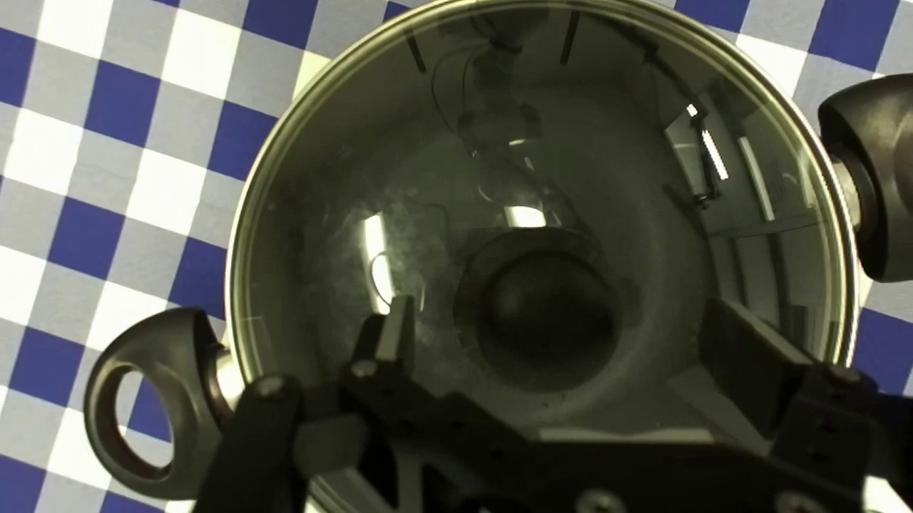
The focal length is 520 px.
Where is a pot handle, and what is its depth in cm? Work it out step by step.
Position in the image: (169, 348)
Opposite edges: (84, 400), (218, 405)
Size in the image = √((218 − 84)² + (405 − 400)²) = 134 px
Actual size ≈ 5.7 cm
Depth = focal length × actual size / size in the image = 520 × 5.7 / 134 = 22.1 cm
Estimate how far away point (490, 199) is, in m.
0.306
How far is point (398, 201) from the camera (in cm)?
30.3
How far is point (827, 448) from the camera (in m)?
0.086
